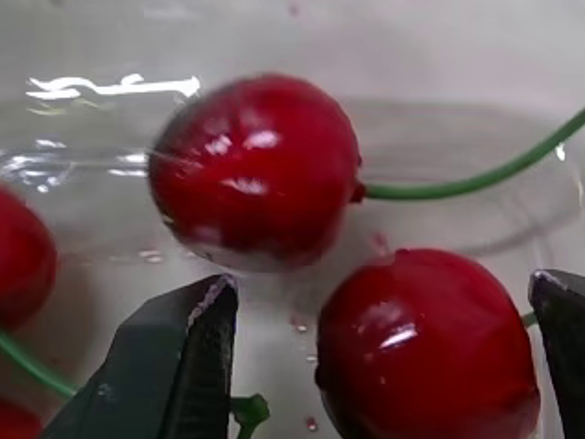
The camera is separated from the stem at (440, 189) by 11.7 cm.
Relative to the camera, the spot at (270, 17) sits at a depth of 12.4 cm.
From the viewpoint of this photo, the spot at (329, 117) is 10.8 cm away.
The z-distance from the camera to the spot at (534, 316) is 11.1 cm.
